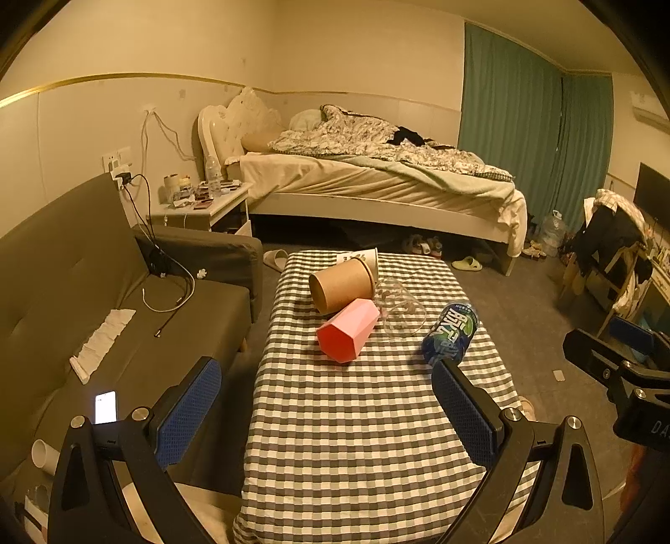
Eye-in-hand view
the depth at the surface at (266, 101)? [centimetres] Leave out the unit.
206.6
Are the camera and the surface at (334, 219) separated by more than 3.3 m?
No
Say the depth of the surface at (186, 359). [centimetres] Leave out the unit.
58.0
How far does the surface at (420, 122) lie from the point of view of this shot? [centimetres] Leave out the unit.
224.1
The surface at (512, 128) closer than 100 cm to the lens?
No
